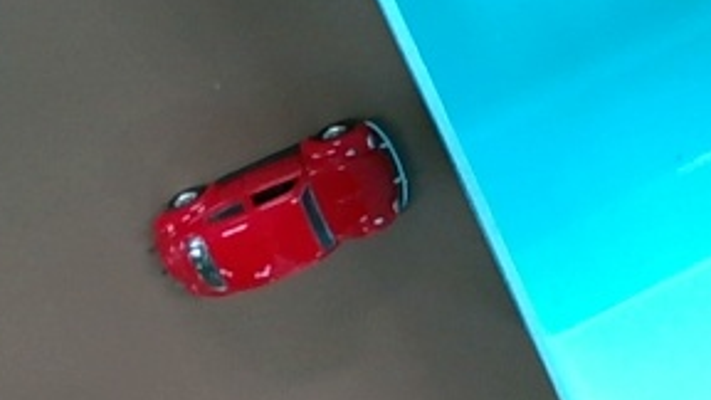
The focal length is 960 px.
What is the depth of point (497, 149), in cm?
39.0
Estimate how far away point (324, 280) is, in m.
0.403
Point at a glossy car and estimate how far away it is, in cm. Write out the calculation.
Pixel: (260, 225)
Opposite edges: (163, 265), (397, 161)
Span in the image = sqrt((397 - 163)^2 + (265 - 161)^2) = 256 px
Actual span ≈ 10.0 cm
Distance from the camera = focal length * actual span / span in the image = 960 * 10.0 / 256 = 37.5 cm
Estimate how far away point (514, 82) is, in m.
0.380
